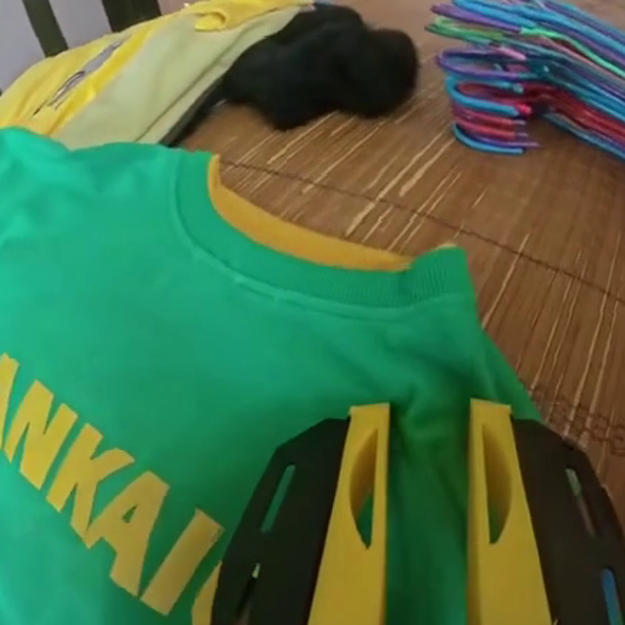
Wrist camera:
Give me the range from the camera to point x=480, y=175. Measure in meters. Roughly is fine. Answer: 0.32 m.
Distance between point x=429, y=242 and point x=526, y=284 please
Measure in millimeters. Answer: 74 mm.
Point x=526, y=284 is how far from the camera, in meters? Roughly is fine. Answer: 0.24 m.
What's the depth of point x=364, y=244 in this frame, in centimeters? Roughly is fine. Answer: 29 cm.
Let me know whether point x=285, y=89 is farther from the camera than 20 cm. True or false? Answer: True.
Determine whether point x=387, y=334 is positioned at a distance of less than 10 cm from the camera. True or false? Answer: False.
